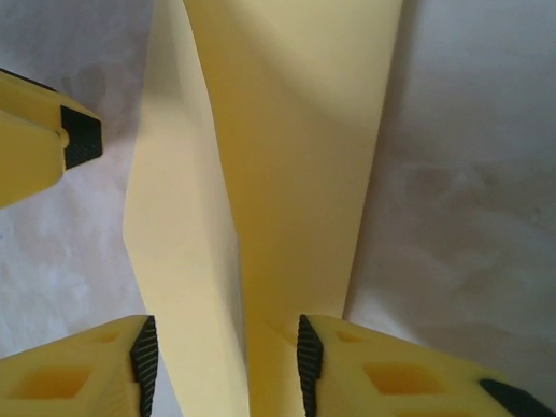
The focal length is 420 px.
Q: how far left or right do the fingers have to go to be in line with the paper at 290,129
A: Right 1.8 cm
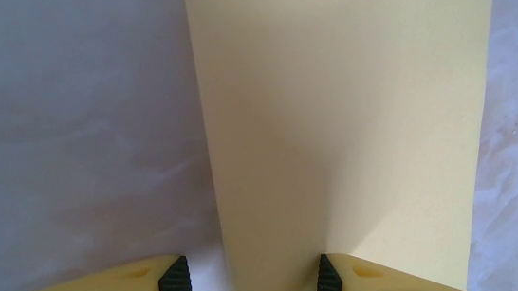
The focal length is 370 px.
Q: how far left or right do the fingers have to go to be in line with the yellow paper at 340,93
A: Right 2.3 cm
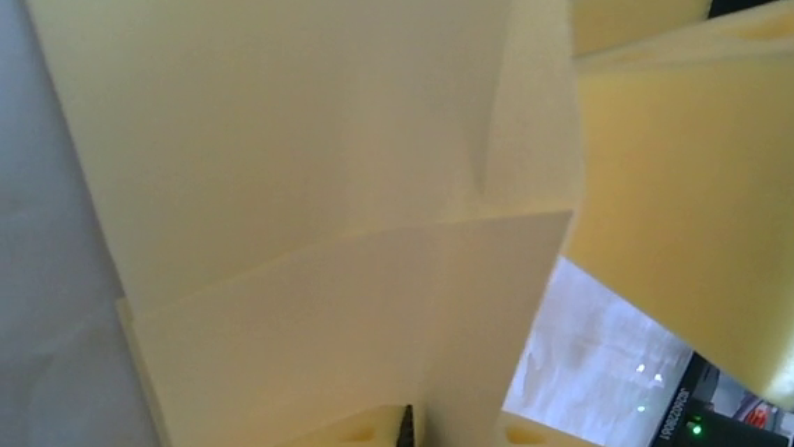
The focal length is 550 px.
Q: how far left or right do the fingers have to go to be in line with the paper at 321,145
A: Left 2.0 cm
